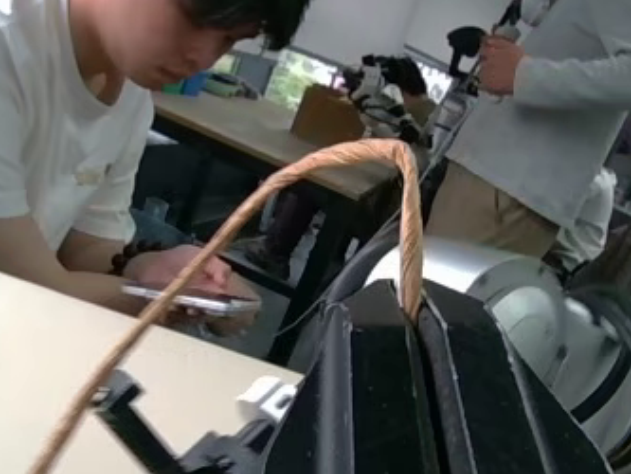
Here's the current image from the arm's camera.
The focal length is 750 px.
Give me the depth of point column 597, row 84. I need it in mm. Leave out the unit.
1418
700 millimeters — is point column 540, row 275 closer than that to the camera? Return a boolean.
True
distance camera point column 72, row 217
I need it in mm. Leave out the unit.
954
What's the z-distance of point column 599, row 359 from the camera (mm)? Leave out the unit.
309
